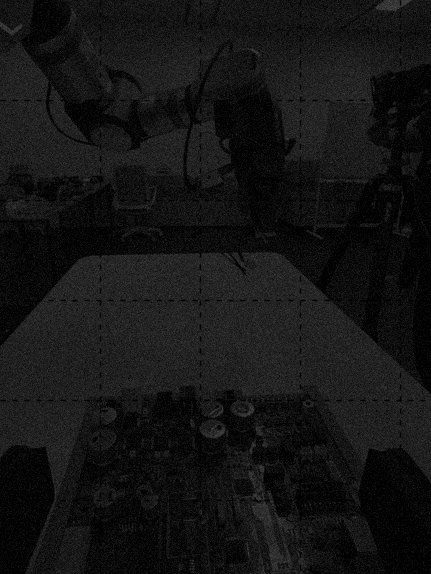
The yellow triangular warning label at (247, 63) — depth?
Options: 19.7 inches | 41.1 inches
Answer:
19.7 inches
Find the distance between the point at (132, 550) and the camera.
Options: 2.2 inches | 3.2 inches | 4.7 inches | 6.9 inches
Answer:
6.9 inches
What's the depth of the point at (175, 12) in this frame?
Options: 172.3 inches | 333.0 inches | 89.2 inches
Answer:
172.3 inches
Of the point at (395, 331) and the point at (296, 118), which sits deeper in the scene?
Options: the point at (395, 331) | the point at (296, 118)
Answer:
the point at (296, 118)
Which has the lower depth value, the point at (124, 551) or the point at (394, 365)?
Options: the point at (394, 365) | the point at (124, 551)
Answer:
the point at (124, 551)
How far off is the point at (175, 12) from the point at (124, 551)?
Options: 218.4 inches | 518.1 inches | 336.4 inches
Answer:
218.4 inches
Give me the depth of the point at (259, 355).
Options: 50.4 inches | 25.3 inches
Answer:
25.3 inches
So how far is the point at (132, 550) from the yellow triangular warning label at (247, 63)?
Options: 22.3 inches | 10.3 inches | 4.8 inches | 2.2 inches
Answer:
22.3 inches
